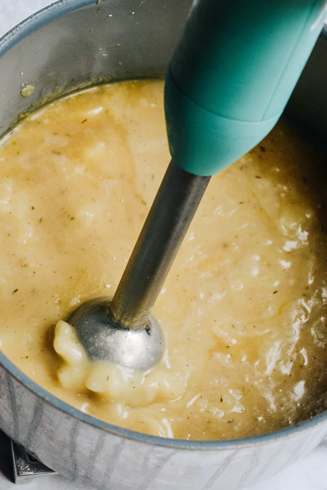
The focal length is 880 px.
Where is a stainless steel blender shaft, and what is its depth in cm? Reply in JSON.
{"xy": [157, 247], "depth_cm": 60.5}
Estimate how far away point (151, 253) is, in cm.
61.3
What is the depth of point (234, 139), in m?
0.49
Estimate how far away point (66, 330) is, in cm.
72.3
